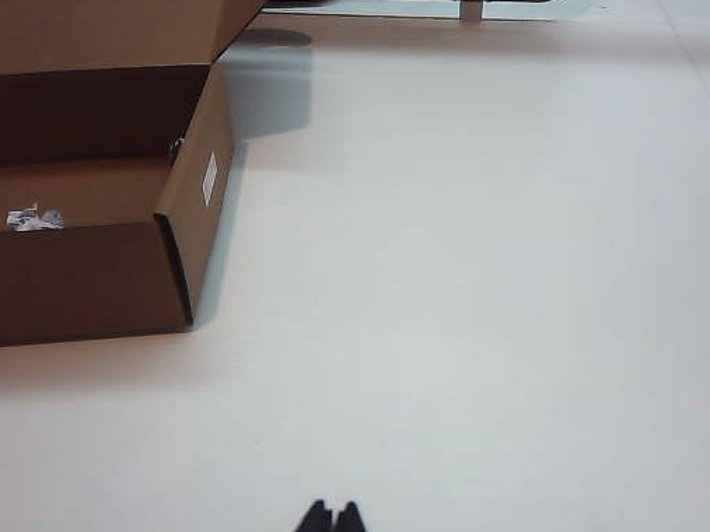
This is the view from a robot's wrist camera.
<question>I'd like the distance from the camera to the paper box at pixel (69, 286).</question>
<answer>Estimated at 11.0 inches.</answer>
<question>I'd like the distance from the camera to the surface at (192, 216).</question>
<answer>Estimated at 12.2 inches.</answer>
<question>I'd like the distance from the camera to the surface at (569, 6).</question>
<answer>Estimated at 27.2 inches.</answer>
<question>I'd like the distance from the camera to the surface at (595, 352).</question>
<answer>Estimated at 11.0 inches.</answer>
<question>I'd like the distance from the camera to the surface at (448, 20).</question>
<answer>Estimated at 26.0 inches.</answer>
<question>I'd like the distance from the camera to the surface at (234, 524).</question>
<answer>Estimated at 8.8 inches.</answer>
